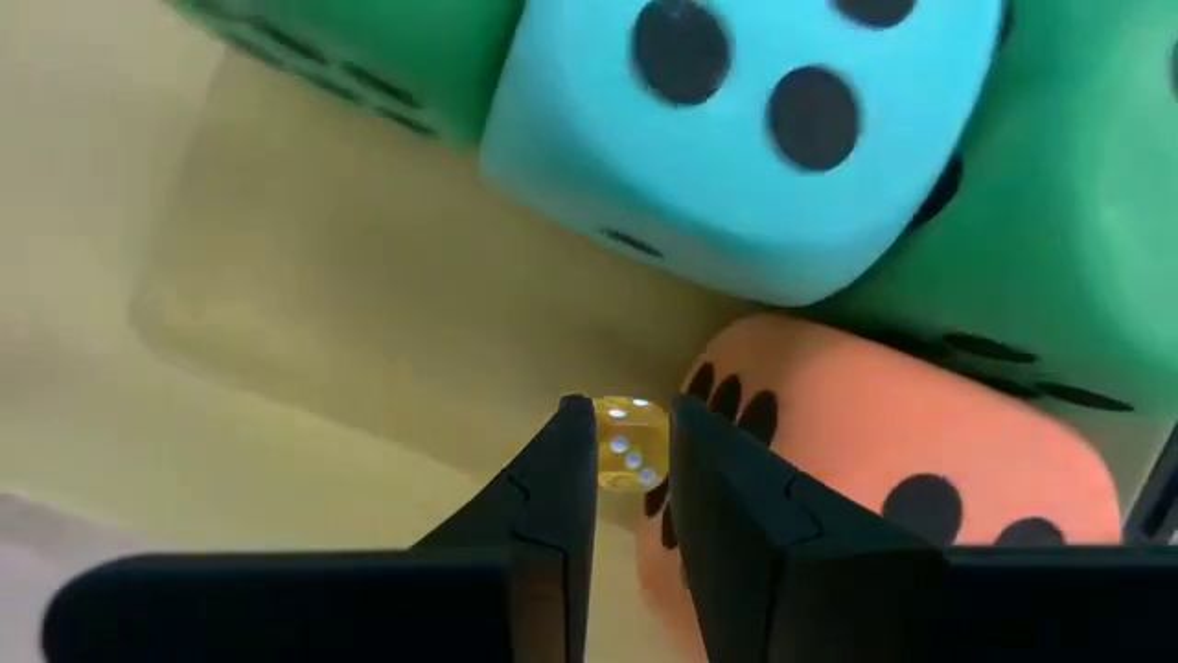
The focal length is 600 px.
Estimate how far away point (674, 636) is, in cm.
13.4
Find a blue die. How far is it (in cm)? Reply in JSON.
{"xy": [726, 131], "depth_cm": 10.0}
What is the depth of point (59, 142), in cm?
16.0
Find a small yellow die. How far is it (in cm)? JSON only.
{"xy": [632, 420], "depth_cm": 10.6}
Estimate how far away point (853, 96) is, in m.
0.102
